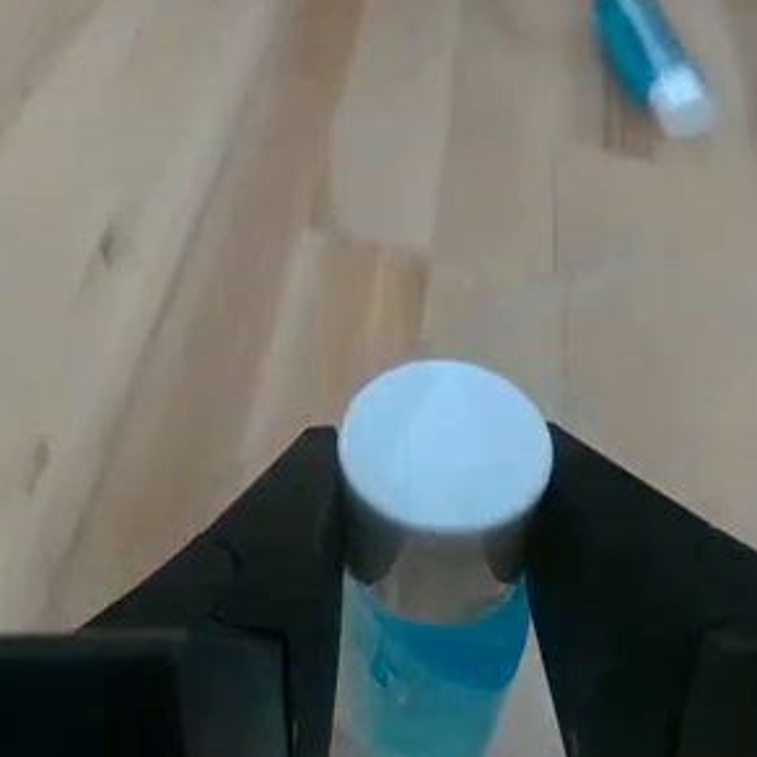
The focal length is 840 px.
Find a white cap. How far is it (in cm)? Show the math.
Location: (677, 99)
Endpoints: (668, 73), (692, 137)
Apparent size = sqrt((692 - 668)**2 + (137 - 73)**2) = 68 px
Real size ~ 2.8 cm
Depth = focal length * real size / apparent size = 840 * 2.8 / 68 = 34.6 cm
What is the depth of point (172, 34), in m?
0.345
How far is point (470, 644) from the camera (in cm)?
9.8
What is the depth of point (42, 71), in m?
0.318
